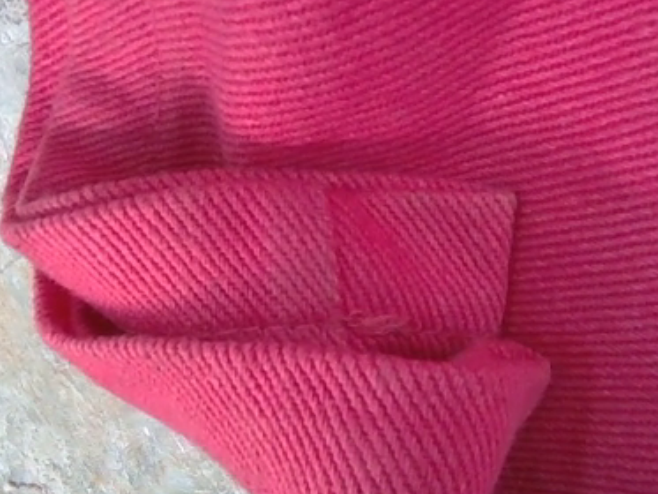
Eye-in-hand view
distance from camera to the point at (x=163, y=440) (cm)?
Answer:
16.5 centimetres
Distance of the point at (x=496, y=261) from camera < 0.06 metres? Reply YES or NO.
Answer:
NO
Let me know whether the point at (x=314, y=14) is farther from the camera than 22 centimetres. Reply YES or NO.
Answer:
NO
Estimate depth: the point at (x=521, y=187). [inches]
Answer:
3.9 inches
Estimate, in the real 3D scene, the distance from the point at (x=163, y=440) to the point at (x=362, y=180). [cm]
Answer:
10.0 centimetres
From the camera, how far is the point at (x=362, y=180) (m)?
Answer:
0.093 metres
